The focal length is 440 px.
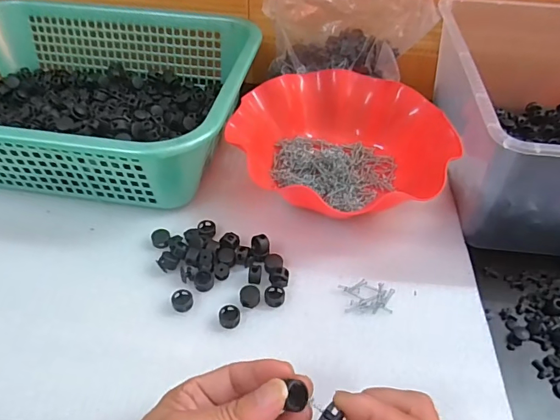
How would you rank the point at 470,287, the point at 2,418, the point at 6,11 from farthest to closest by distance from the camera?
the point at 6,11 → the point at 470,287 → the point at 2,418

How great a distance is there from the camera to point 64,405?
0.308 meters

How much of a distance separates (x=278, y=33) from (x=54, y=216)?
0.322m

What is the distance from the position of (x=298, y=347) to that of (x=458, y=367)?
0.123 meters

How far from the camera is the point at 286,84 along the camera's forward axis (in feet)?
1.694

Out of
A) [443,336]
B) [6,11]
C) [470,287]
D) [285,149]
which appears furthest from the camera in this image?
[6,11]

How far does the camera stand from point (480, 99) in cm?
37.0

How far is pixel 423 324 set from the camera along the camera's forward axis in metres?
0.361

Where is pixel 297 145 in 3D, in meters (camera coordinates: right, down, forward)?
(0.020, -0.073, 0.502)

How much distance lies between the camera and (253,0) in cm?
57.3

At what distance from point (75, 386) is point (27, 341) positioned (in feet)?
0.191

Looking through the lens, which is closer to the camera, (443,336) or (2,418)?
(2,418)

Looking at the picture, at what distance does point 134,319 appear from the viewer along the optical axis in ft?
1.173

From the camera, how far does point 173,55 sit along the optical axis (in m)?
0.600

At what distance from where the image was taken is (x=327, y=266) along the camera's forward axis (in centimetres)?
40.2

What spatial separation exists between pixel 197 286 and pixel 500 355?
0.845ft

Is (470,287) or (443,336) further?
(470,287)

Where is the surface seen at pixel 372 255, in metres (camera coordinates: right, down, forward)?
(0.088, 0.043, 0.417)

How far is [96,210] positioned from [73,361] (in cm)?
15.8

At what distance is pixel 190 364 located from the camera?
33.6 centimetres

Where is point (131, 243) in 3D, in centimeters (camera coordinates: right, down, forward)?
(-14.0, 3.1, 41.2)

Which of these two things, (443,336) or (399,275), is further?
(399,275)

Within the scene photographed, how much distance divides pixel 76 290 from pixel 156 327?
83 millimetres
